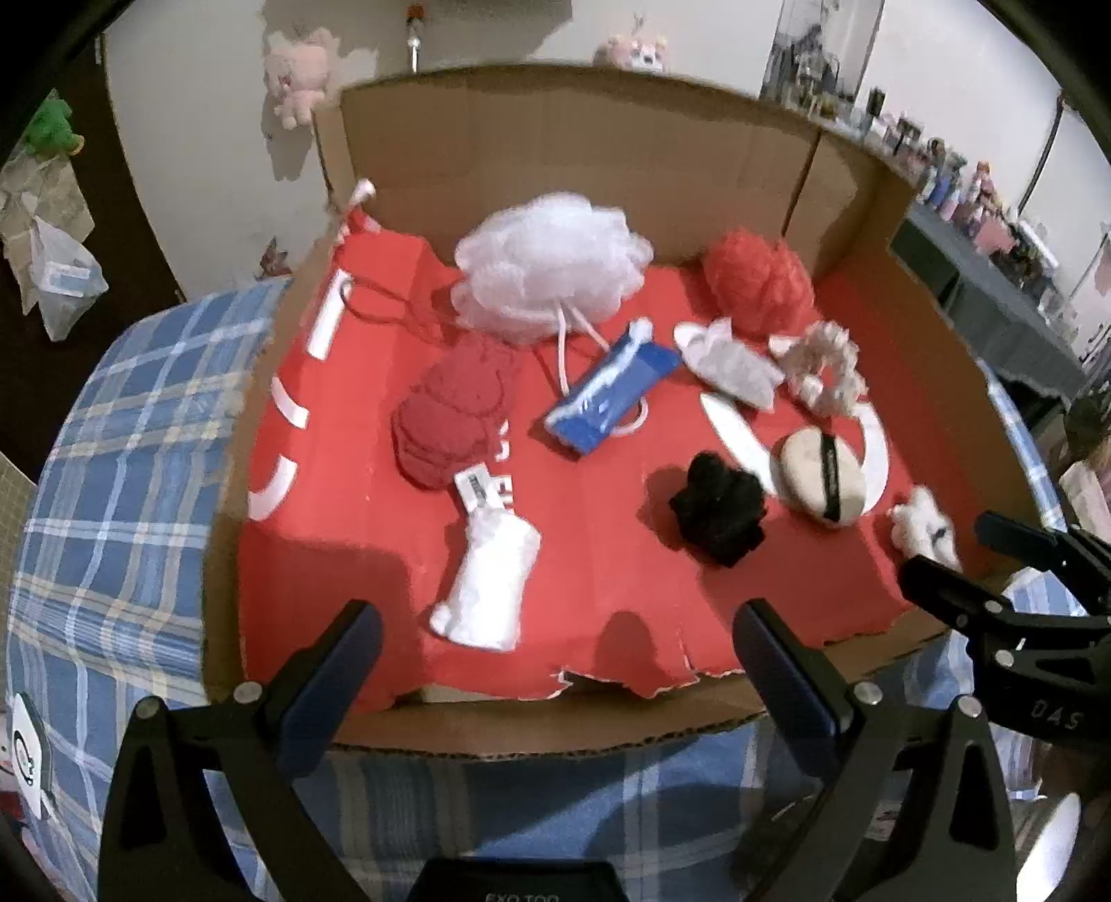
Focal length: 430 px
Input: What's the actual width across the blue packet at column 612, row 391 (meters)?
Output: 0.025 meters
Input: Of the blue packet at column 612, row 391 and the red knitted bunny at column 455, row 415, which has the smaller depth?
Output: the red knitted bunny
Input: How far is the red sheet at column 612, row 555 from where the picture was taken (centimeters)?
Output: 16.5 centimeters
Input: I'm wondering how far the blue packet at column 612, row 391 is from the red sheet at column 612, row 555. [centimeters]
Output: 7.1 centimeters
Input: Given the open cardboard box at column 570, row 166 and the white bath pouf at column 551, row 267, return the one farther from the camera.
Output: the open cardboard box
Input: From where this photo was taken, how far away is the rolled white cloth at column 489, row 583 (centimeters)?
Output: 13.5 centimeters
